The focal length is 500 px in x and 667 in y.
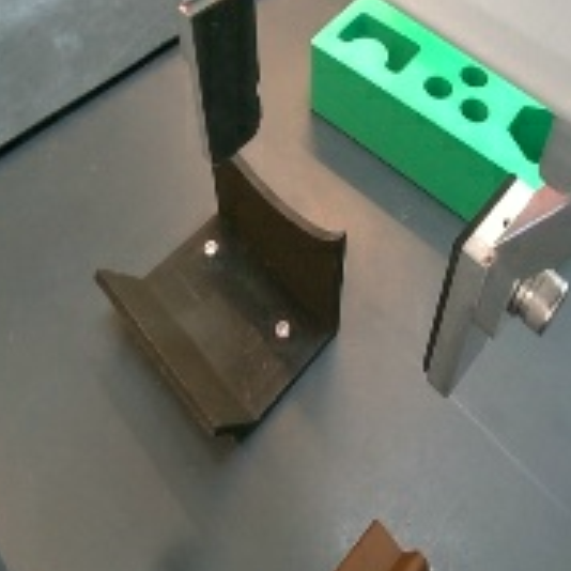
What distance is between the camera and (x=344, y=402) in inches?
12.45

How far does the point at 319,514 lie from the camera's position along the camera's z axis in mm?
282

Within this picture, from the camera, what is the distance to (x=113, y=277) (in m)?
0.33

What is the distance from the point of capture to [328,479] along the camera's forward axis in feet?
0.96

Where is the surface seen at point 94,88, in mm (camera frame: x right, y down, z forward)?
(-170, -132, 462)

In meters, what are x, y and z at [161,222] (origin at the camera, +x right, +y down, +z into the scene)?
(-0.095, -0.036, 0.394)

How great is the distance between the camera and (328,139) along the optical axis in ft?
1.43

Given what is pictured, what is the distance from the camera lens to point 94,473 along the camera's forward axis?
0.30 meters

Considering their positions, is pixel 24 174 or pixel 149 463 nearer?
pixel 149 463

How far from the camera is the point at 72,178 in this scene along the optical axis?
42.0 centimetres

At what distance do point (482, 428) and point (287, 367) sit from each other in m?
0.13

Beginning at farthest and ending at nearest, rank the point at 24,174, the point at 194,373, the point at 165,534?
1. the point at 24,174
2. the point at 194,373
3. the point at 165,534

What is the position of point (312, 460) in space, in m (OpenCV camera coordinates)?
(0.017, 0.080, 0.299)

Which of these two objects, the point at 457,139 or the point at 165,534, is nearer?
the point at 165,534

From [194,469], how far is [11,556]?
105mm

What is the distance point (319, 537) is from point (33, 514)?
0.543 ft

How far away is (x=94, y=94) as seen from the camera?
469mm

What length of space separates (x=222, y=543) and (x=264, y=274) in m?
0.14

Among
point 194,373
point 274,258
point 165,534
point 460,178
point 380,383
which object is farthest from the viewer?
point 460,178

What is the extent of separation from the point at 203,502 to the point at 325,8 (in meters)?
0.41

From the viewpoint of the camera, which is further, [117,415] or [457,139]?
[457,139]

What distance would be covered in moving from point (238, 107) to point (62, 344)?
0.753ft

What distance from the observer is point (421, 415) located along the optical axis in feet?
1.02
